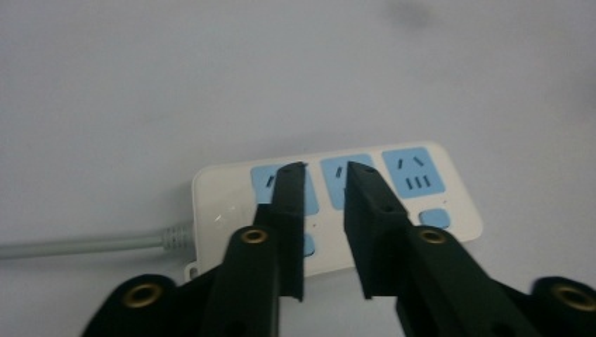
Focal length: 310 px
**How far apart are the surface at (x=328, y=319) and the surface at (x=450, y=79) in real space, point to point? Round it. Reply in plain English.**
roughly 24 cm

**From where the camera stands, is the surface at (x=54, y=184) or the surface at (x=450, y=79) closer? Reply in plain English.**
The nearer one is the surface at (x=54, y=184).

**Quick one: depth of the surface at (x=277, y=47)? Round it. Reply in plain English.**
About 28 cm.

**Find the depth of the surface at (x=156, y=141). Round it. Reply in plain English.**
Around 21 cm.

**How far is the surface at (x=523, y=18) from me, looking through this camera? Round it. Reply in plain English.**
36 cm or so.

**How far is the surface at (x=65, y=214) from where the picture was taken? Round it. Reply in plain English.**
It's about 18 cm away.

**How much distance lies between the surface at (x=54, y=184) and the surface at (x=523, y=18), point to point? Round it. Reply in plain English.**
Around 49 cm.

